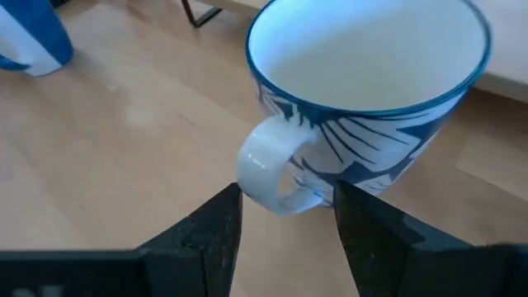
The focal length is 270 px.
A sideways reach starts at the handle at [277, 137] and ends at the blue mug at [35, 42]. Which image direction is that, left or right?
left
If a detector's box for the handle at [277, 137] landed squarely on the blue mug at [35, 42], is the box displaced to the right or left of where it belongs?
left
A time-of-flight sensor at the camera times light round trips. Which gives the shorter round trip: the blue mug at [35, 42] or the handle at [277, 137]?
the handle
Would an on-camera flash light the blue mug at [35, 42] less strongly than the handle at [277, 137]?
yes
